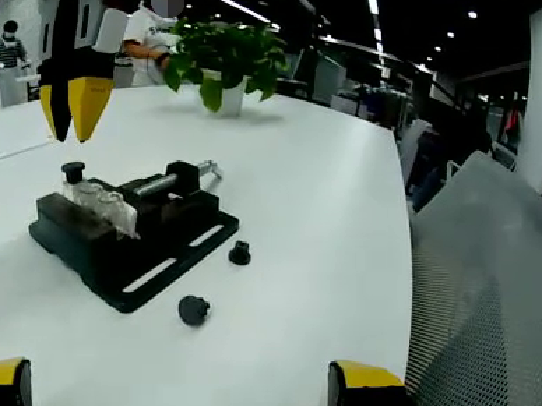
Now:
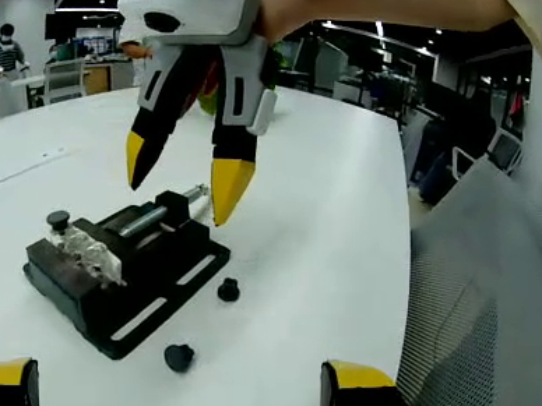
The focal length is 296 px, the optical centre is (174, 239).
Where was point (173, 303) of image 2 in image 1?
[185, 262]
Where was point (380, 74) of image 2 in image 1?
[378, 89]
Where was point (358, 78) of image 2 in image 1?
[355, 92]
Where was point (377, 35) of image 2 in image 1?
[377, 51]
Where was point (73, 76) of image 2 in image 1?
hidden
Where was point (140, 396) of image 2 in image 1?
[153, 350]
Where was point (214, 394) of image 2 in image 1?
[231, 349]
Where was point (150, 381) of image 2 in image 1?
[163, 335]
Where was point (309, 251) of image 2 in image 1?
[314, 229]
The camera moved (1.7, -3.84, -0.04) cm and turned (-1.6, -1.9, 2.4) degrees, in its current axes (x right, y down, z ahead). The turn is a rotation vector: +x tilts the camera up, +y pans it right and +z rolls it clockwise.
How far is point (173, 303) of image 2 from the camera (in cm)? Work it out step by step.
Match in image 1: (185, 262)
Lens distortion: small
With the camera's turn undone = (185, 262) rotated by (1.6, 1.9, -2.4) degrees = (196, 253)
Parallax in y = 253 - 303 = -50 px
Pixels from centre = 253 - 239 = 14 px
Depth = (focal length * move down - pixels from centre * move ahead) / parallax = (296 * (-3.84) - 14 * (-0.04)) / (-50) = (-1136.64 - (-0.56)) / (-50) = -1136.08 / (-50) = 22.7 cm
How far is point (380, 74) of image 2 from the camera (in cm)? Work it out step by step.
Match in image 1: (378, 89)
Lens distortion: too large to triangulate
Depth ~ 320.8 cm
